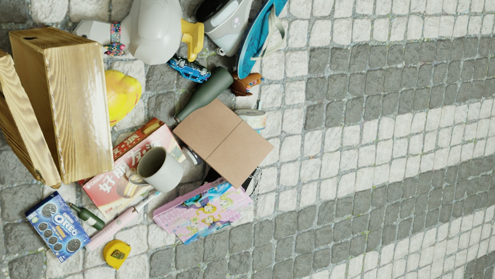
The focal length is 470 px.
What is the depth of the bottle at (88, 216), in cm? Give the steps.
Edges: (68, 202), (102, 228)
True span ~ 9.8 cm
Apparent span = sqrt((102 - 68)**2 + (228 - 202)**2) = 43 px
Depth = focal length * true span / apparent span = 470 * 9.8 / 43 = 107.1 cm
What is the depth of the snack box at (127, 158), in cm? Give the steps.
Edges: (91, 200), (173, 135)
True span ~ 24.3 cm
Apparent span = sqrt((173 - 91)**2 + (200 - 135)**2) = 105 px
Depth = focal length * true span / apparent span = 470 * 24.3 / 105 = 108.8 cm
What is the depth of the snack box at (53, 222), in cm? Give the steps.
Edges: (40, 201), (77, 251)
True span ~ 13.9 cm
Apparent span = sqrt((77 - 40)**2 + (251 - 201)**2) = 62 px
Depth = focal length * true span / apparent span = 470 * 13.9 / 62 = 105.4 cm
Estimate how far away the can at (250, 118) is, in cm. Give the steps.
Edges: (240, 108), (264, 128)
True span ~ 8.1 cm
Apparent span = sqrt((264 - 240)**2 + (128 - 108)**2) = 31 px
Depth = focal length * true span / apparent span = 470 * 8.1 / 31 = 122.8 cm
